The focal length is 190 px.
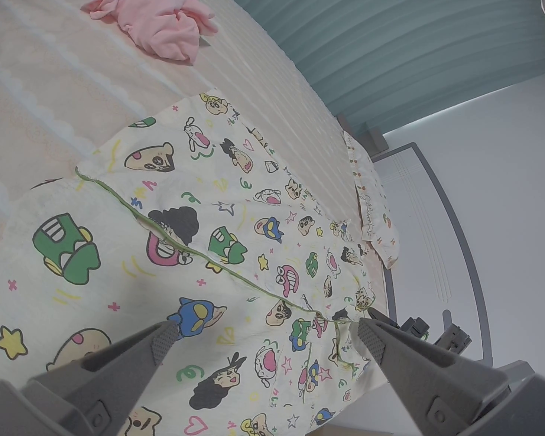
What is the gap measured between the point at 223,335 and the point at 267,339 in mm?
63

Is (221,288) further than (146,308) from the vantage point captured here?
Yes

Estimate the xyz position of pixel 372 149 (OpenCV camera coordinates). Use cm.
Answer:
(80.9, -55.9, 142.7)

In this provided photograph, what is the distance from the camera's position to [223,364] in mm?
141

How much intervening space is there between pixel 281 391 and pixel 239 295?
144 mm

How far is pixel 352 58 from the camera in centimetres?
109.2

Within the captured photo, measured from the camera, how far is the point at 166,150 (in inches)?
7.07

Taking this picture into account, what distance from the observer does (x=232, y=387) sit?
145 mm

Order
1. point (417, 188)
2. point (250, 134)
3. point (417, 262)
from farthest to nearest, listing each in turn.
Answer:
point (417, 188) > point (417, 262) > point (250, 134)

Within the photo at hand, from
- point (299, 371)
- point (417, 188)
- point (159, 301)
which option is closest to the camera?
point (159, 301)

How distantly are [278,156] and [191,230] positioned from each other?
233 mm

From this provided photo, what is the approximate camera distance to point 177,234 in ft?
0.521

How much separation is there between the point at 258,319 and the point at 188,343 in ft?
0.295

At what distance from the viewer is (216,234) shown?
0.195m

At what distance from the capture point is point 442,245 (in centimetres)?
78.2

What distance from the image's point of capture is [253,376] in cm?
16.8

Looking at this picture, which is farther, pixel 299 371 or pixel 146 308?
pixel 299 371

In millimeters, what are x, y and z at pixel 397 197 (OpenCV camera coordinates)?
(791, -135, 1097)

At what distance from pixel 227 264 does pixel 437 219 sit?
116.8cm

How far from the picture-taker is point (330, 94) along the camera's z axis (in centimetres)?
136.3

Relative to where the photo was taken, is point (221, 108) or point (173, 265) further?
point (221, 108)

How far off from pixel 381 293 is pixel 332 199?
516 mm

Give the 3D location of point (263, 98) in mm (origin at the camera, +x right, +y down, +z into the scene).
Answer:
(-20, -284, 415)
